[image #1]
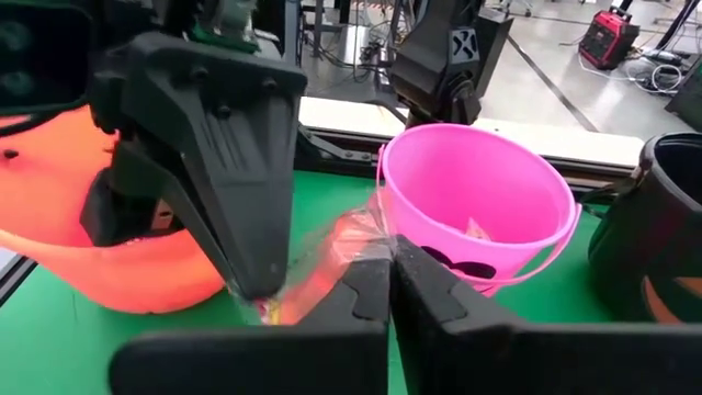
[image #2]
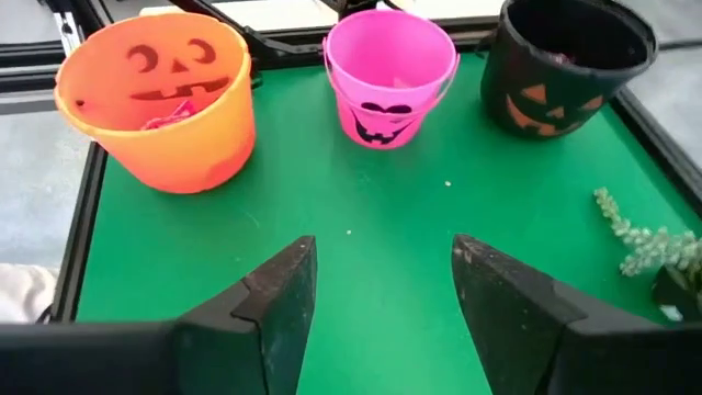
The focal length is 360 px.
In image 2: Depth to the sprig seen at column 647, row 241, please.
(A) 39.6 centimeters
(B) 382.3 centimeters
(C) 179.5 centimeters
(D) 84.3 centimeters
A

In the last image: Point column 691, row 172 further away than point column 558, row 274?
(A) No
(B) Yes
B

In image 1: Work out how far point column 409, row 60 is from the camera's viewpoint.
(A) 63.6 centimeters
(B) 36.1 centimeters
B

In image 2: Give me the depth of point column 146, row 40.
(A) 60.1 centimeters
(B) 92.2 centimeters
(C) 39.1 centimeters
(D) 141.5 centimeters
C

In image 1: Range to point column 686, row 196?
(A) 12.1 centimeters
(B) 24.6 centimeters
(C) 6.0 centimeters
B

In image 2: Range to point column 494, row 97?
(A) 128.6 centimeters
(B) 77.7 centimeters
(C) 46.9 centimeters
C

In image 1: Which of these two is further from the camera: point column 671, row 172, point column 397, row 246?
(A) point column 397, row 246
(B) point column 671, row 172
B

